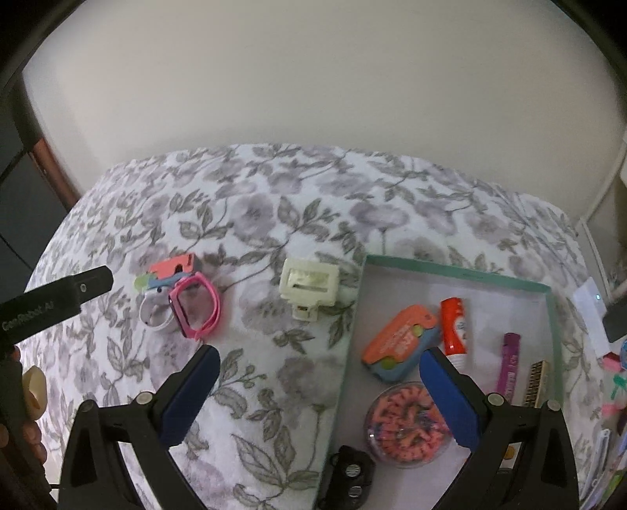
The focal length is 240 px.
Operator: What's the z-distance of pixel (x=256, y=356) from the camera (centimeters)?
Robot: ~20.8 centimeters.
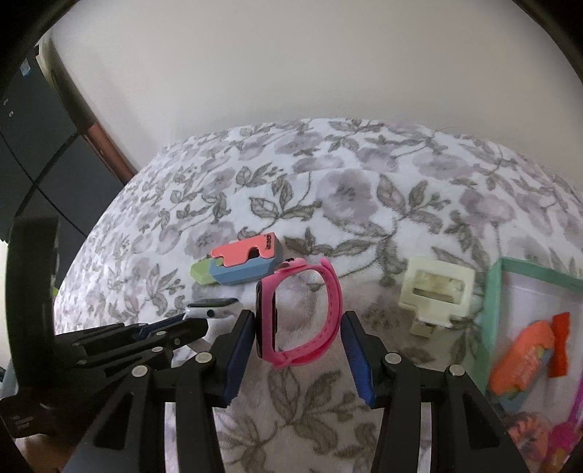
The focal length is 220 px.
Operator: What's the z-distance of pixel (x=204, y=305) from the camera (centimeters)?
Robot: ~15.2 centimeters.
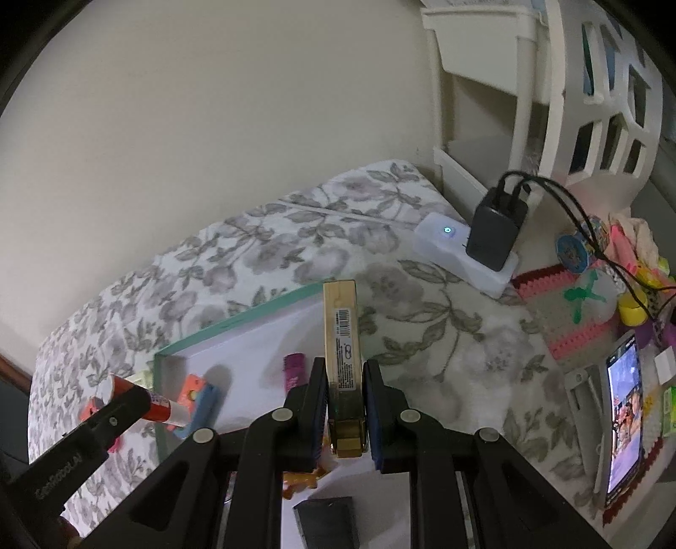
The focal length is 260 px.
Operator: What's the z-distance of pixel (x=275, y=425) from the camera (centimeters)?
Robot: ~7.4 centimeters.
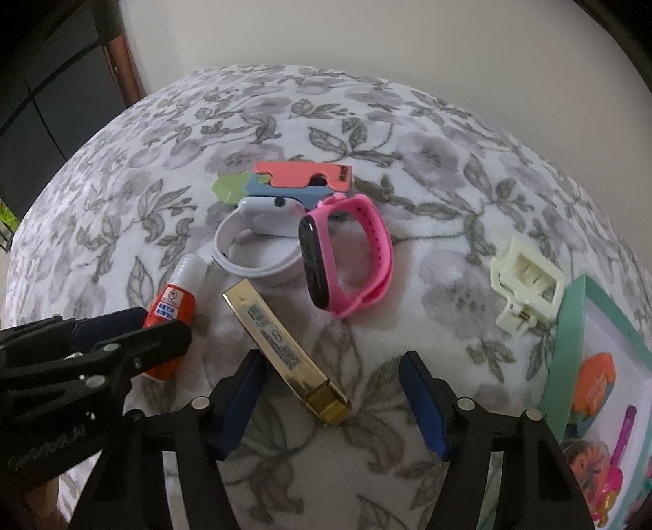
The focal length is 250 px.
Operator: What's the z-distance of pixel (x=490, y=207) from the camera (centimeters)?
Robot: ~17.0 centimeters.
